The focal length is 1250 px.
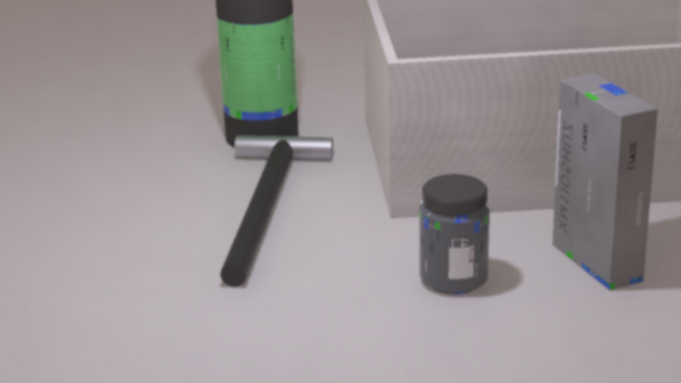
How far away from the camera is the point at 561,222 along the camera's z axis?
1.205 metres

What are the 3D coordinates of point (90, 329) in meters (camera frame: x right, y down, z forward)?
(-0.224, 0.124, 1.113)

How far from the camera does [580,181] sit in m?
1.159

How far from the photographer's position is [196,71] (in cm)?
169.2

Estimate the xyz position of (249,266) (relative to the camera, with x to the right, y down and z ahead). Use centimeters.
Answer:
(-8.6, 7.1, 117.9)

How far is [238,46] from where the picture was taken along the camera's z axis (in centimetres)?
139.5

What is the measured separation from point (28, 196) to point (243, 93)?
0.875 ft

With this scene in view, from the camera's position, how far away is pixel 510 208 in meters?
1.296

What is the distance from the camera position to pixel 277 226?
128.2cm

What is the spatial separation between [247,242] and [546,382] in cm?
32.8

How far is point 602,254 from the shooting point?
3.773 feet

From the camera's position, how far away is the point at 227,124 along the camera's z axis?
1458 millimetres

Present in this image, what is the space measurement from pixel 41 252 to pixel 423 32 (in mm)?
520

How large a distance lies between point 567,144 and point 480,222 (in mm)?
120
